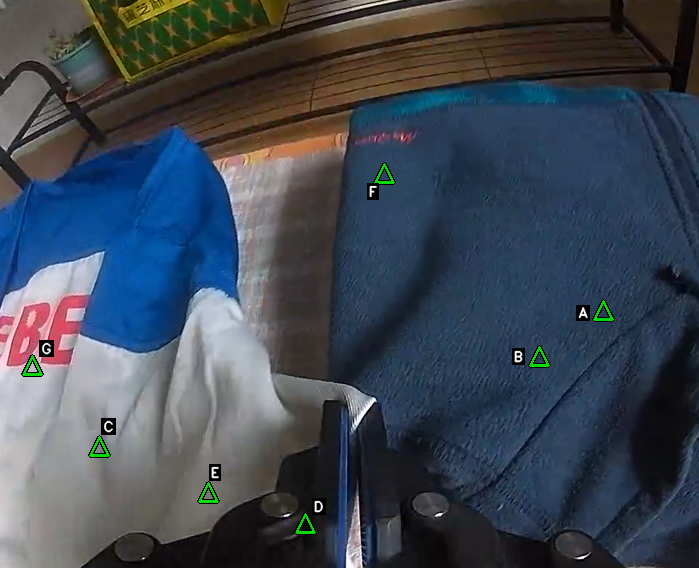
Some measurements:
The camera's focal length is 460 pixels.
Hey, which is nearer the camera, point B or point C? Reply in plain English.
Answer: Comparing point B and point C, the smaller distance from the camera belongs to point B.
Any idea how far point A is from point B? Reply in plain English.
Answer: As the crow flies, point A to point B is 0.029 m.
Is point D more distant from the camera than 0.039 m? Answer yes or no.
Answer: Yes
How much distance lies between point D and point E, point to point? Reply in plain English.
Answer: Measured in 3D, the distance from point D to point E is 0.076 m.
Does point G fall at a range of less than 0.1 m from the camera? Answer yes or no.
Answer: No
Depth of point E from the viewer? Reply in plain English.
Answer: The camera is separated from point E by 0.135 m.
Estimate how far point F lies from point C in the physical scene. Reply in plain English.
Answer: Between point C and point F, the distance is 0.215 m.
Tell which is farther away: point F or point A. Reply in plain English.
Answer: Comparing point F with point A, the object at greater depth is point F.
